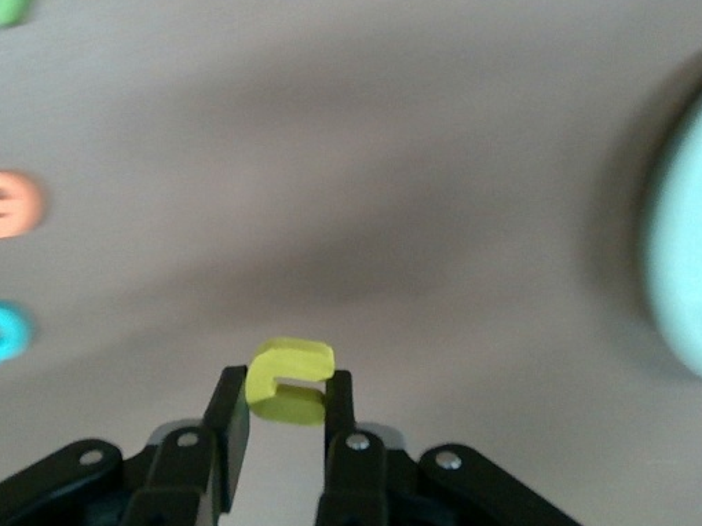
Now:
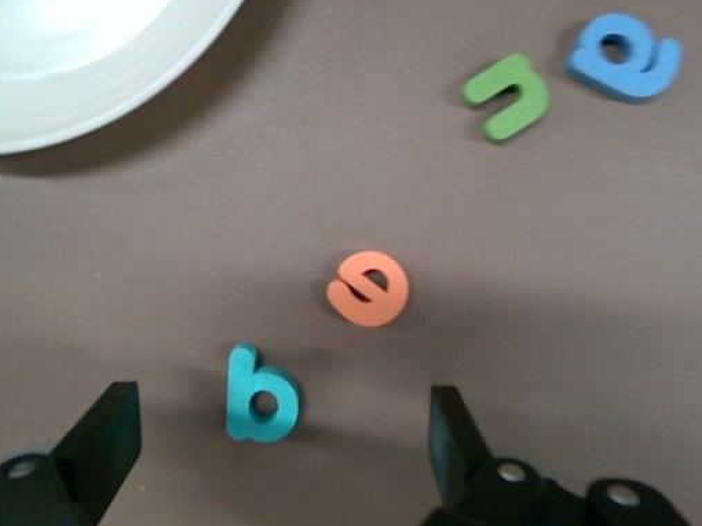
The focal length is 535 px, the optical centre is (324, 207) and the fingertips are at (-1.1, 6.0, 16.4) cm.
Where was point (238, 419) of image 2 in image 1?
out of view
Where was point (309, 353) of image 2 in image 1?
out of view
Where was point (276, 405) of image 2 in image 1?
[1, 328]
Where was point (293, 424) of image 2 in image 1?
[30, 333]
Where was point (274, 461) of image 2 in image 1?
[35, 362]
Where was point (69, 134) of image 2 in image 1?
out of view
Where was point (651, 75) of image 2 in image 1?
out of view
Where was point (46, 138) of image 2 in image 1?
out of view
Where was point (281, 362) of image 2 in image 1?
out of view
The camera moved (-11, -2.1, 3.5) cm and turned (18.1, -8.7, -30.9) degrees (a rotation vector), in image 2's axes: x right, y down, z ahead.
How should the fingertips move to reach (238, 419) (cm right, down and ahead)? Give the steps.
In image 1: out of view, so can't triangulate
Depth by eye ≈ 18.2 cm
Right of the camera = (x - centre x) * depth / focal length = (238 - 324) * 18.2 / 535 = -2.9 cm
Down from the camera = (y - centre y) * depth / focal length = (419 - 207) * 18.2 / 535 = 7.2 cm
From the fingertips = (right, down, depth) - fingertips = (-2.9, 7.2, 18.2) - (-1.1, 6.0, 16.4) = (-1.8, 1.2, 1.8) cm
Between the fingers? no
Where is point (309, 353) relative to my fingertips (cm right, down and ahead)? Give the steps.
In image 1: out of view, so can't triangulate
Depth by eye ≈ 18.9 cm
Right of the camera = (x - centre x) * depth / focal length = (309 - 324) * 18.9 / 535 = -0.5 cm
Down from the camera = (y - centre y) * depth / focal length = (353 - 207) * 18.9 / 535 = 5.2 cm
From the fingertips = (right, down, depth) - fingertips = (-0.5, 5.2, 18.9) - (-1.1, 6.0, 16.4) = (0.6, -0.8, 2.5) cm
Between the fingers? no
